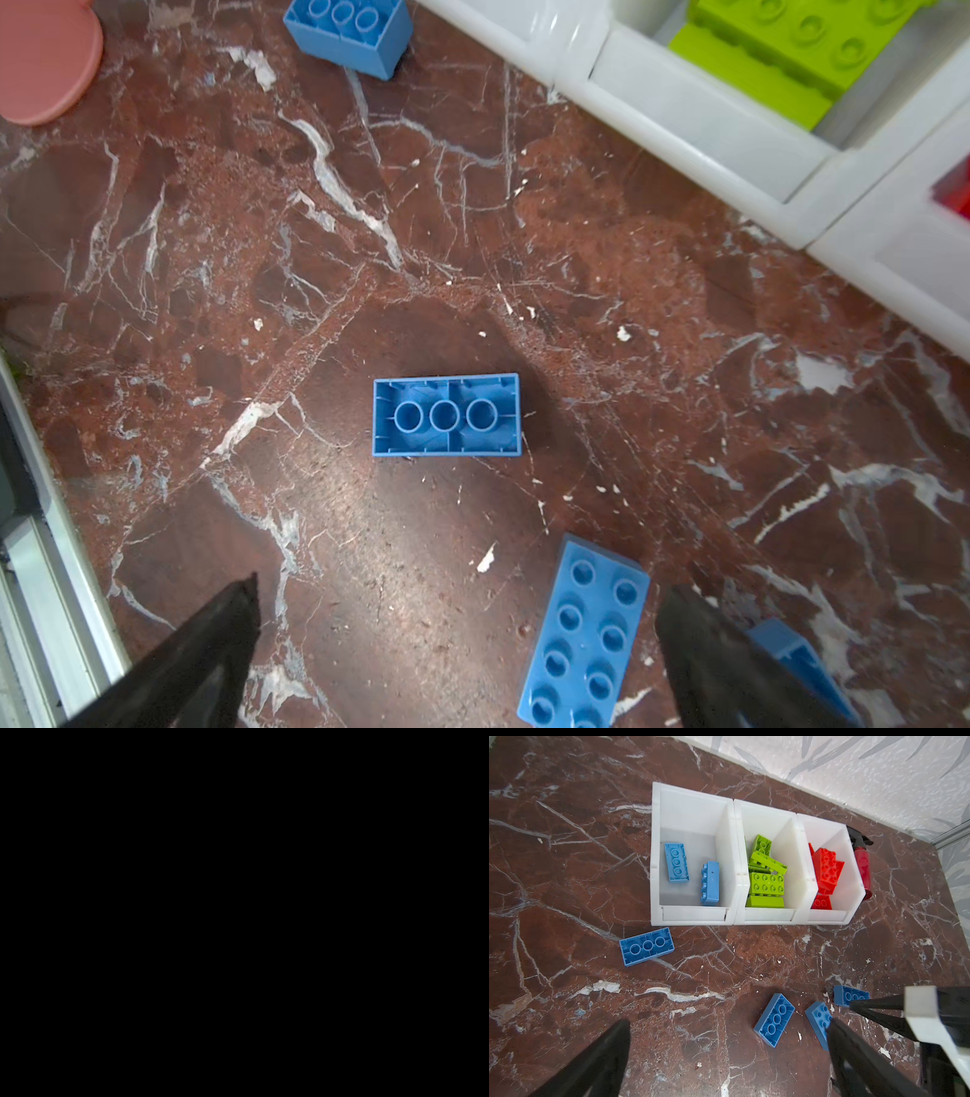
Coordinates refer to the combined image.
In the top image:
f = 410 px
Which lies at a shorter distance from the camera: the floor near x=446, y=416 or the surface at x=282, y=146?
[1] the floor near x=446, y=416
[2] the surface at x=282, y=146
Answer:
[1] the floor near x=446, y=416
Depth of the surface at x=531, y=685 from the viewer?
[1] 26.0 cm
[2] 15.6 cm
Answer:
[2] 15.6 cm
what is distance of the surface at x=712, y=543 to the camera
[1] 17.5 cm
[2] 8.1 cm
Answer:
[1] 17.5 cm
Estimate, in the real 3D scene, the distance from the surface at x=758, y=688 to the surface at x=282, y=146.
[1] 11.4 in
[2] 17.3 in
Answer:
[1] 11.4 in
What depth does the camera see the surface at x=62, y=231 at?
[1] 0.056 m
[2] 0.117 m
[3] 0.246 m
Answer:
[3] 0.246 m
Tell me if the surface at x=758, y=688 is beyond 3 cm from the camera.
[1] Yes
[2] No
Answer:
[1] Yes
